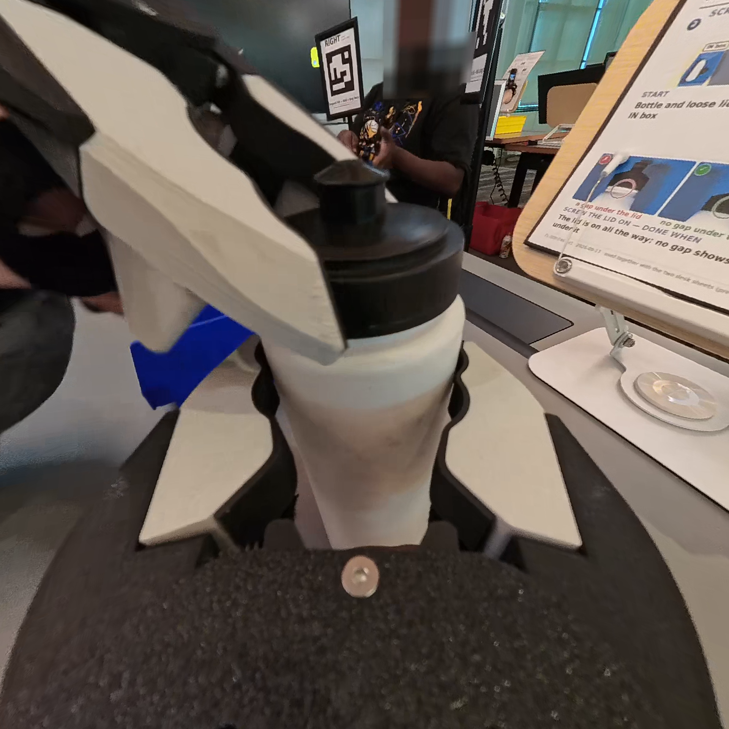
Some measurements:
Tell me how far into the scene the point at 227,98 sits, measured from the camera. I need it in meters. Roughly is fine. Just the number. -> 0.11
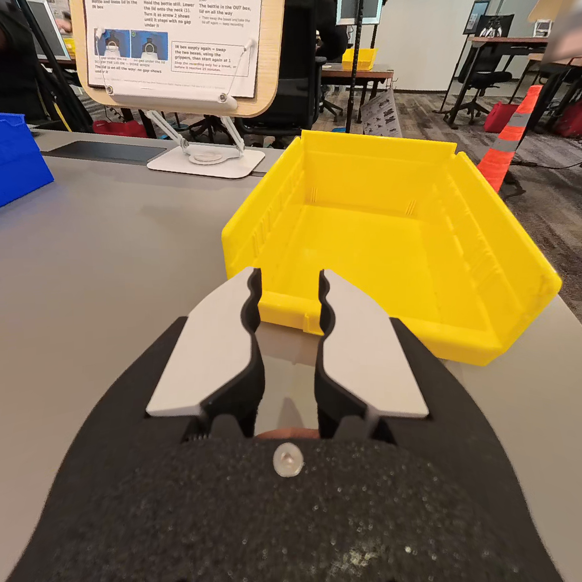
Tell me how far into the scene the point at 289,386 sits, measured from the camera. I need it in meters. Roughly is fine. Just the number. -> 0.20
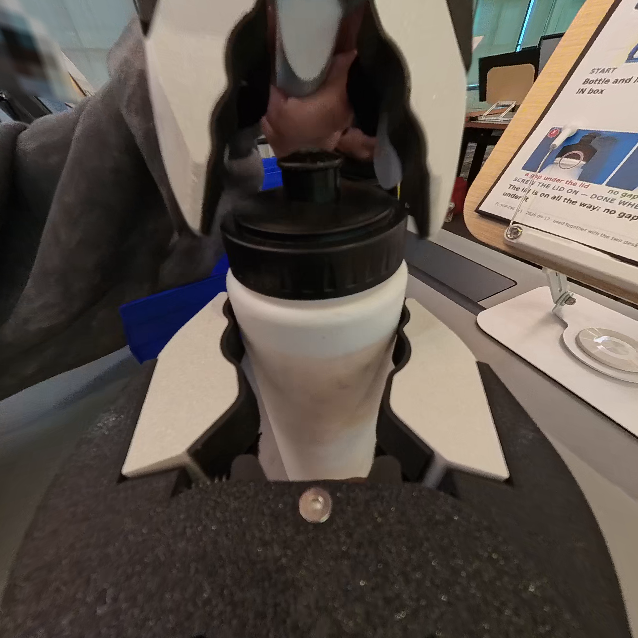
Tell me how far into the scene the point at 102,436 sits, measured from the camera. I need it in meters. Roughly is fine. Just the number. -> 0.06
